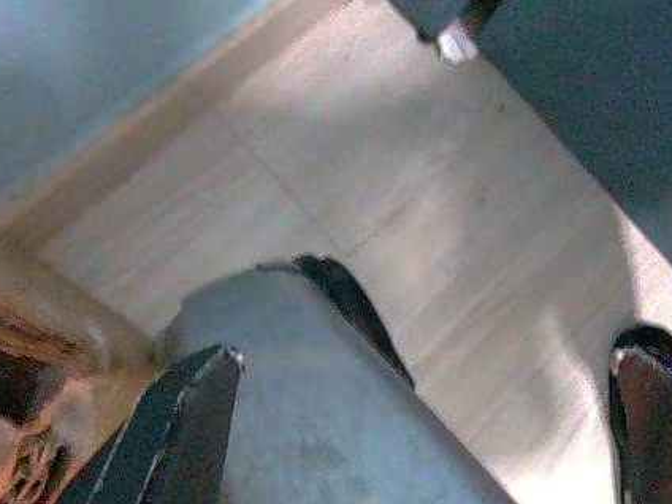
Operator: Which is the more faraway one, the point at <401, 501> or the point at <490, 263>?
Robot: The point at <490, 263>
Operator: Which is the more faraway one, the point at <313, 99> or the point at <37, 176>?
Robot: The point at <313, 99>
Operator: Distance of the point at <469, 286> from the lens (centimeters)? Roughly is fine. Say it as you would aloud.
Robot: Fifty-seven centimetres
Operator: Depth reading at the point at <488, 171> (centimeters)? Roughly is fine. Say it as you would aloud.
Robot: Sixty-one centimetres
